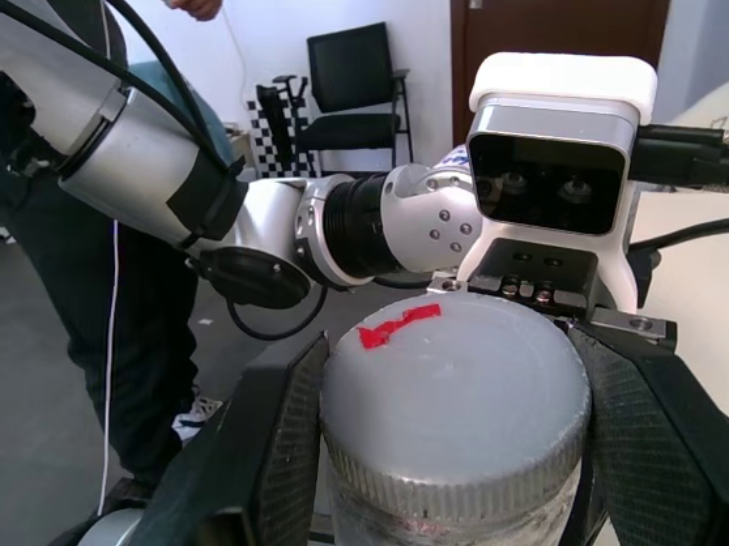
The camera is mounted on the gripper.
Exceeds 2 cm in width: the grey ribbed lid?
Yes
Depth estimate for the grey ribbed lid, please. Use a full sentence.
The distance from the camera to the grey ribbed lid is 8.8 cm.
